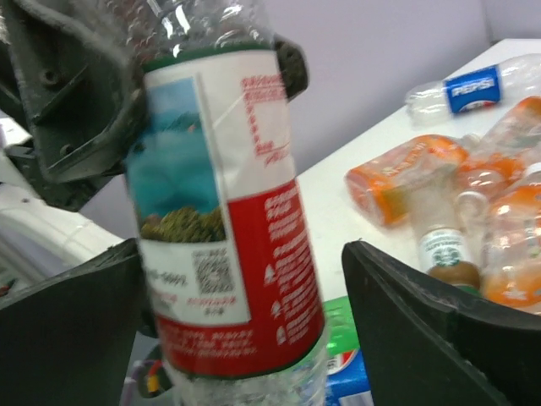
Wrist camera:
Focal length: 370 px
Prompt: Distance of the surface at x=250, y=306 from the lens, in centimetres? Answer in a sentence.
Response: The surface at x=250, y=306 has a depth from the camera of 10.4 centimetres.

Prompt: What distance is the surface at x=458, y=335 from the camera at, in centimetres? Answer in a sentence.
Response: The z-distance from the camera to the surface at x=458, y=335 is 7.1 centimetres.

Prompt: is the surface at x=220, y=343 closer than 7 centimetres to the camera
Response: No

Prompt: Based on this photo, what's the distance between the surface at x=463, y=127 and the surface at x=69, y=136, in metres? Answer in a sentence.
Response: distance from the surface at x=463, y=127 to the surface at x=69, y=136 is roughly 0.613 metres

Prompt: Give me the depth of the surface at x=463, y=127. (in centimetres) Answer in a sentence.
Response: From the lens, the surface at x=463, y=127 is about 60.1 centimetres away.

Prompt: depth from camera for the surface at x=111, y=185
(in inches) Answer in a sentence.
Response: The estimated depth of the surface at x=111, y=185 from the camera is 26.5 inches.

